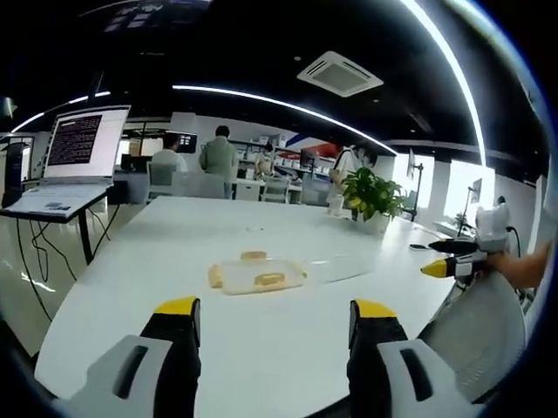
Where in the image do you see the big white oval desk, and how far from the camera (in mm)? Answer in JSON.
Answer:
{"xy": [261, 347], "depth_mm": 195}

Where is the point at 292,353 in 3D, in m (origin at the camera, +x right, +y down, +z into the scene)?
(0.022, 0.180, 0.190)

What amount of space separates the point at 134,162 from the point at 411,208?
622.4 cm

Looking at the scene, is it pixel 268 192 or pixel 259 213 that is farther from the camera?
pixel 268 192

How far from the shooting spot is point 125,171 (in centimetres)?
332.4

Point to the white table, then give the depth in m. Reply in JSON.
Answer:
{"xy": [131, 297], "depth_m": 0.213}

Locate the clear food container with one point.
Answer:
[256, 273]

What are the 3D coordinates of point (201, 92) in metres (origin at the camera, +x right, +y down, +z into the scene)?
(-2.006, -3.336, 3.884)

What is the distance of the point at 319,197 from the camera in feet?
10.00

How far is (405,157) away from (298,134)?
13.311 ft

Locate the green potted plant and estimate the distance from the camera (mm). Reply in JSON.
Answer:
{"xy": [371, 192], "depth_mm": 823}

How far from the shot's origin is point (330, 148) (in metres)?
6.29

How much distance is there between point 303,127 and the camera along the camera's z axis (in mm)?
5970

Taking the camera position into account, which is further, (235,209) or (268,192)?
(268,192)

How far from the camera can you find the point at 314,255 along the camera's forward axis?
0.52m

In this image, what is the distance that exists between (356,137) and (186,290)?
6745mm

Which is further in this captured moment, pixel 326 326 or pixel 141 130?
pixel 141 130

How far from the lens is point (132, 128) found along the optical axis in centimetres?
396.3

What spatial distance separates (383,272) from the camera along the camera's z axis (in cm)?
45.4

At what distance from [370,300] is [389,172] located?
7007mm

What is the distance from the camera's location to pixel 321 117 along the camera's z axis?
4.71m
